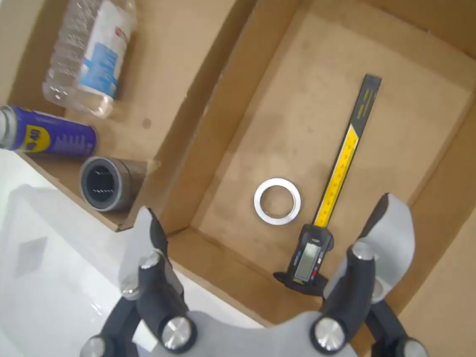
> If the dark grey metal cylinder at (109,184) were knocked straight sideways toward the closer of the photo's left and right edges, which edge would it head for, right or left?
left
> If the image were flipped top-to-bottom, would the dark grey metal cylinder at (109,184) lie to the left or right of the black digital caliper?
left
> In normalised coordinates running from -1 at the right edge to +1 at the left edge, is the black digital caliper's horizontal coordinate positive or negative?
negative
